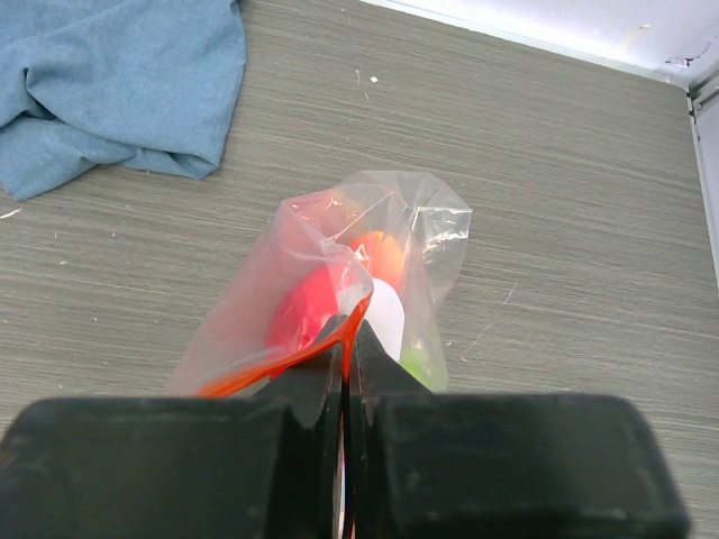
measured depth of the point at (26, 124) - 0.345 meters
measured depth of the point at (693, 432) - 0.399 meters
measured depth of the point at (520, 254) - 0.426 meters
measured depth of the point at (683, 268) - 0.457 meters
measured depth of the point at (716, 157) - 0.522 meters
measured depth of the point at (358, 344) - 0.118 meters
